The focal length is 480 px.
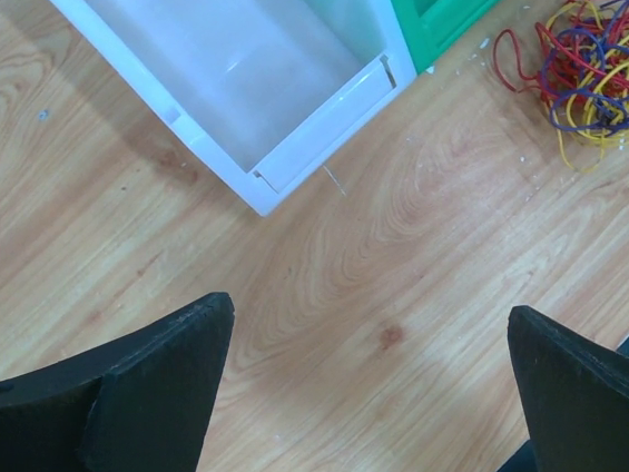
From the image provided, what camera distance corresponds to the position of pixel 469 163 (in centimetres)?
30.2

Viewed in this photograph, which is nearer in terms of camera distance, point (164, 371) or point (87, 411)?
point (87, 411)

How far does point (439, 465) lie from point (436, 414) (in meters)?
0.034

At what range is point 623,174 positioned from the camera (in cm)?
30.2

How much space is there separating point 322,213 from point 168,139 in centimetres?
10.2

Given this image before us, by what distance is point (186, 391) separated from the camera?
0.119m

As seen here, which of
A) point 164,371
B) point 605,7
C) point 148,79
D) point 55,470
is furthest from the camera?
point 605,7

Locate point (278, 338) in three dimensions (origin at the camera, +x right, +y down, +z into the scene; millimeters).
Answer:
(-21, 64, 302)

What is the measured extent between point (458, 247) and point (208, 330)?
208 millimetres

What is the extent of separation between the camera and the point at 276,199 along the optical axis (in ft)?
0.887

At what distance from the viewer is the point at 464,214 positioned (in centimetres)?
30.2

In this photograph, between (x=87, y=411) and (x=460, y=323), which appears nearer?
(x=87, y=411)

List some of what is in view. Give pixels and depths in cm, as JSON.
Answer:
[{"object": "white plastic bin", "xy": [224, 77], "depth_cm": 30.2}]

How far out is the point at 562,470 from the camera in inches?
3.82

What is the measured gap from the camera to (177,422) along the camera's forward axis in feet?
0.375

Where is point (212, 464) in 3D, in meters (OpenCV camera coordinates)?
(-0.063, 0.142, 0.301)

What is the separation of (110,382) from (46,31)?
0.289 meters

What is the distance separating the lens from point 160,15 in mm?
302
